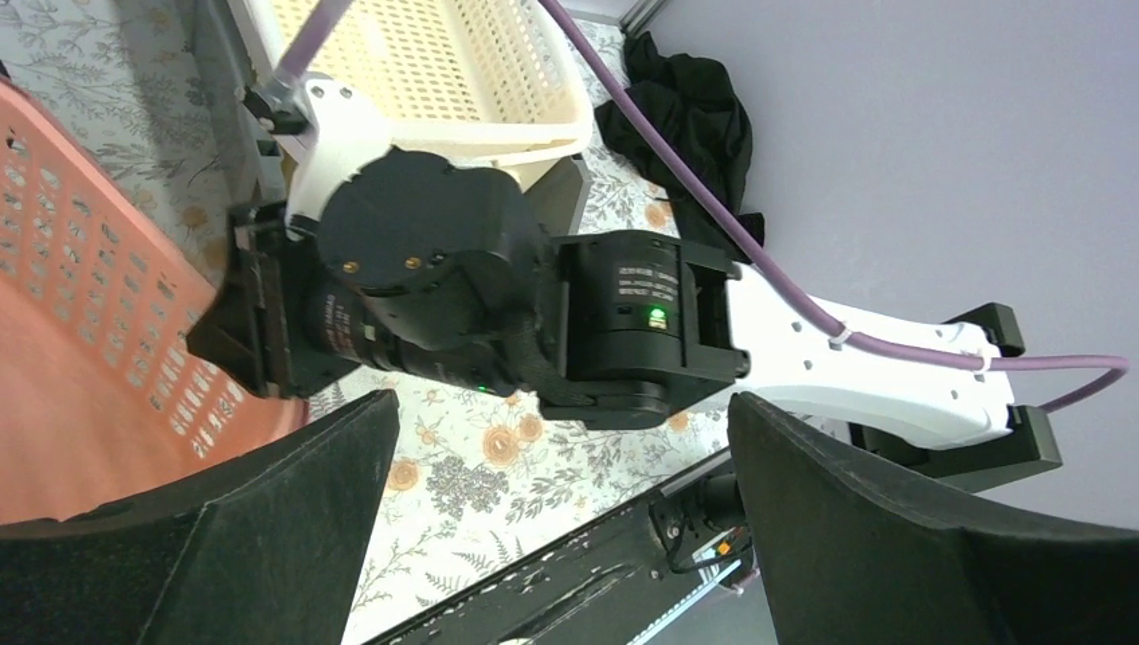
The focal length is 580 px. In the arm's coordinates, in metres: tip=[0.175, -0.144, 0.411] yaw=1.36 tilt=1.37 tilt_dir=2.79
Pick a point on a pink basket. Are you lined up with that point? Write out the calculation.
Pink basket: at (124, 415)
Spot straight below the gripper: (282, 537)
Gap right in the image ≈ -0.125 m
Gap up in the image ≈ 0.077 m
Image right, in the arm's axes = (cos(yaw), sin(yaw)) = (cos(1.36), sin(1.36)) = (0.209, 0.978)
Image up, in the arm's axes = (-sin(yaw), cos(yaw)) = (-0.978, 0.209)
Move = gap right × image right + gap up × image up = -0.125 × (0.209, 0.978) + 0.077 × (-0.978, 0.209) = (-0.101, -0.106) m
New position = tip + move = (0.175, -0.144) + (-0.101, -0.106) = (0.074, -0.250) m
Length of the move = √((-0.101)² + (-0.106)²) = 0.146 m
Lined up (within 0.02 m)? 0.146 ≥ 0.02, so no
